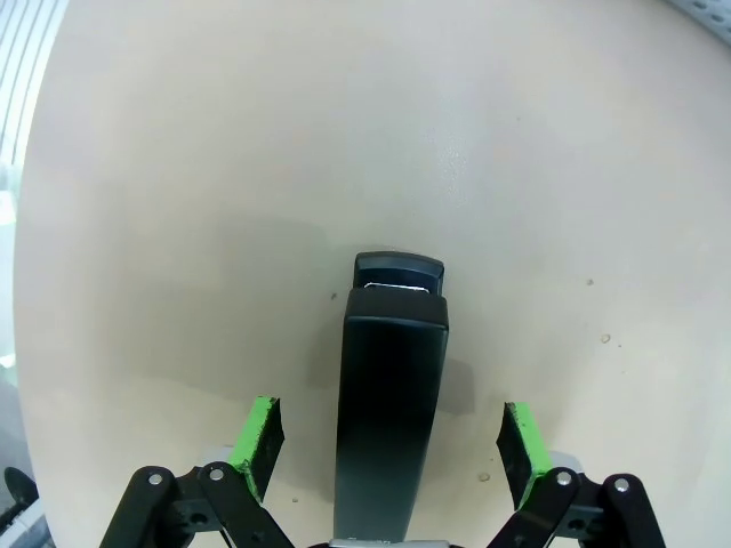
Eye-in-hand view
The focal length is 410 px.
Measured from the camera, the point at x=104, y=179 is 0.157 meters away.
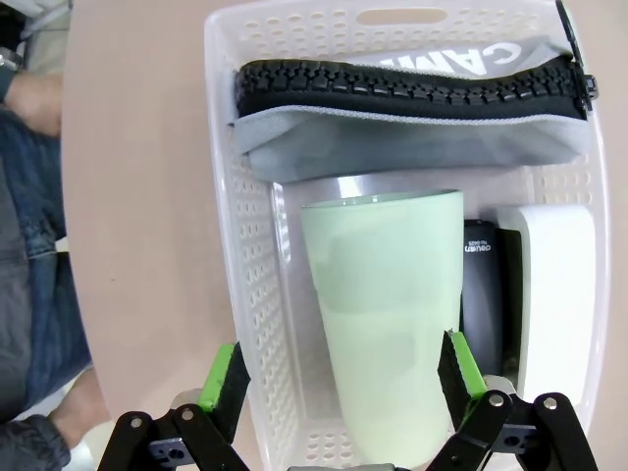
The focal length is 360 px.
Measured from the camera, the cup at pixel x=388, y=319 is 0.152 meters away.
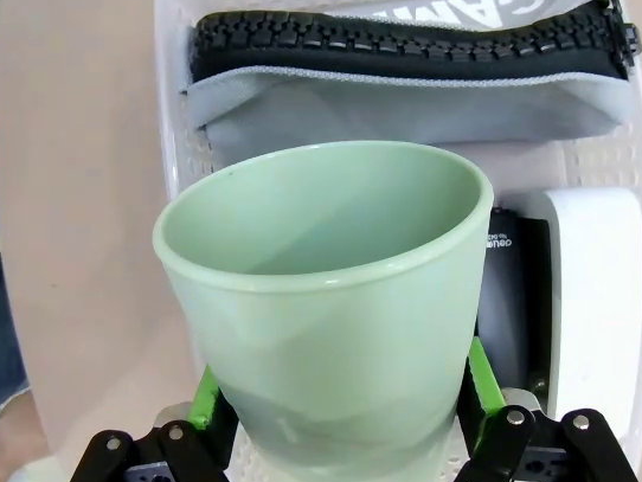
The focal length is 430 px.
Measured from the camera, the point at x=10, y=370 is 0.310 meters away.
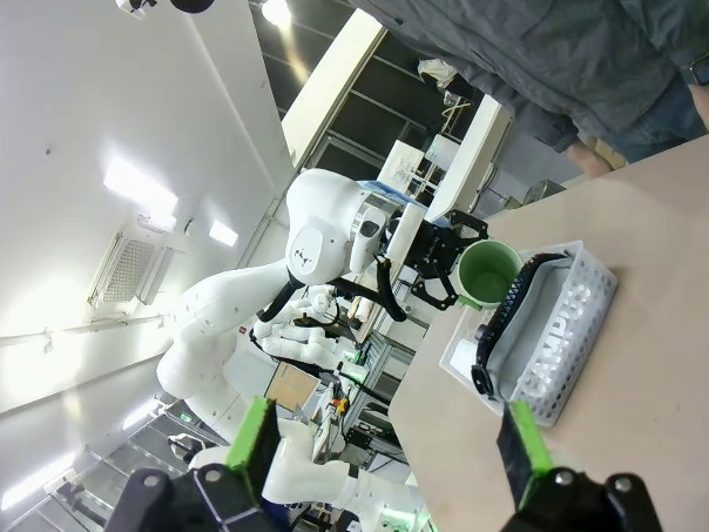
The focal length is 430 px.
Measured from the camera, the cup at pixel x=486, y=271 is 0.589 meters away.
